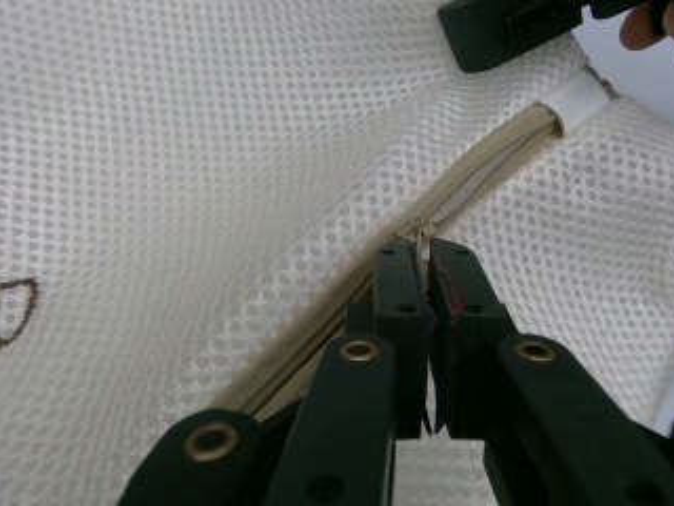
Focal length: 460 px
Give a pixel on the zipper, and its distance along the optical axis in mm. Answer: (487, 176), 123 millimeters
